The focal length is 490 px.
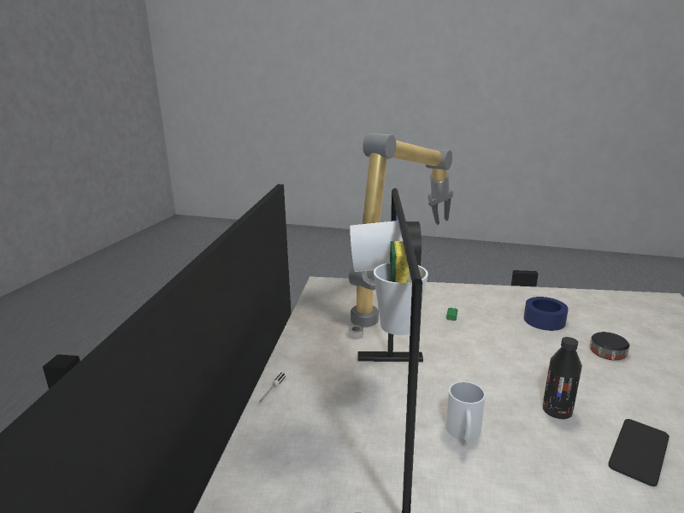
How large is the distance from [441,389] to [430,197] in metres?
0.741

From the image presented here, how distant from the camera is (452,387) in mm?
976

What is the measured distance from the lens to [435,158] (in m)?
1.470

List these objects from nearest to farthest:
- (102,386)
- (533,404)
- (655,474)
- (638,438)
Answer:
1. (102,386)
2. (655,474)
3. (638,438)
4. (533,404)

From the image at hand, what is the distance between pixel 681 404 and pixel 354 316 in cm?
77.4

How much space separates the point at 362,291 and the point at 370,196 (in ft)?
0.851

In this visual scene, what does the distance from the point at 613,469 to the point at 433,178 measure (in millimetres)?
968

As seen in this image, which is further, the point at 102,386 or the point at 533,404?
the point at 533,404

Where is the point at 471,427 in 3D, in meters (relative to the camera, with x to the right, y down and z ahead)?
(0.249, 0.329, 0.943)

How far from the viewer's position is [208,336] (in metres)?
1.031

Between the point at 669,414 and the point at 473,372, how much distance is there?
1.311ft

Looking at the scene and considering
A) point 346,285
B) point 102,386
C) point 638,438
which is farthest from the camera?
point 346,285

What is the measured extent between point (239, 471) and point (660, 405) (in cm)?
87.8

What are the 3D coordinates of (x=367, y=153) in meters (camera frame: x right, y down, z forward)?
(0.066, -0.268, 1.278)

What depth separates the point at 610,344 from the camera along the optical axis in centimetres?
120.4

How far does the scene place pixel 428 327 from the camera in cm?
136.2

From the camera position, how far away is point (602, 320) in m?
1.385

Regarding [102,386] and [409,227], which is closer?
[102,386]

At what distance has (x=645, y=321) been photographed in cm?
137.7

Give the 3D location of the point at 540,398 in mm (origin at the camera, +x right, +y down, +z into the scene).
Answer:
(433, 310, 1069)

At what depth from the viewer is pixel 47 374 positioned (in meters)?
2.114

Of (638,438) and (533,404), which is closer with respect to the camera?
(638,438)

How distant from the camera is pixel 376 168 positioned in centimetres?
126.7
